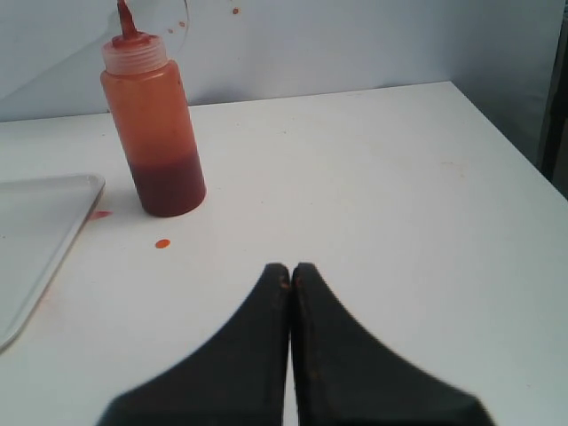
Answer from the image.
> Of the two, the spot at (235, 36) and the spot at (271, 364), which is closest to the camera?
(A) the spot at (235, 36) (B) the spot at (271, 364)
B
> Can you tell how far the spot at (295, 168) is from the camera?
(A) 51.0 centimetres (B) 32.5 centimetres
A
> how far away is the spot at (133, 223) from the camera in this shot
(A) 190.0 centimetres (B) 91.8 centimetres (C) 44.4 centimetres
C
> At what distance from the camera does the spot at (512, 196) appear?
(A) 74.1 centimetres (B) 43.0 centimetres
B
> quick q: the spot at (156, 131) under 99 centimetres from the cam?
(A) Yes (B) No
A
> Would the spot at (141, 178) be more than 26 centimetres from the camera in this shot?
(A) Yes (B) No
A
